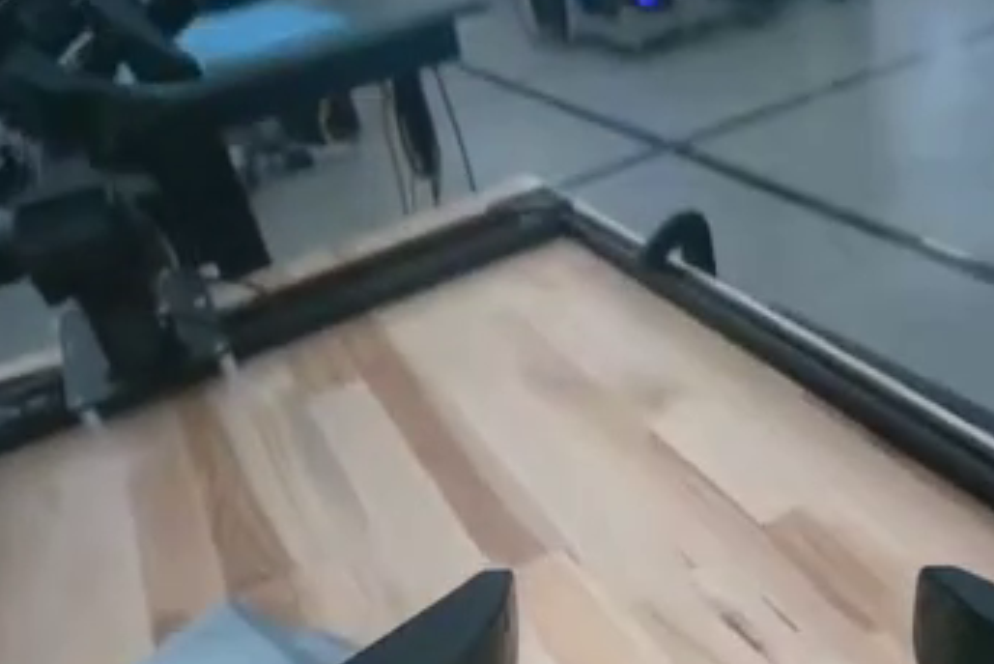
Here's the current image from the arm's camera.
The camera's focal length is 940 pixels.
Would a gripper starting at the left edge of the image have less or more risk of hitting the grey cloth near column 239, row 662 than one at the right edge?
more
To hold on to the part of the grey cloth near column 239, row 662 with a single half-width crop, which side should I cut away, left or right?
right
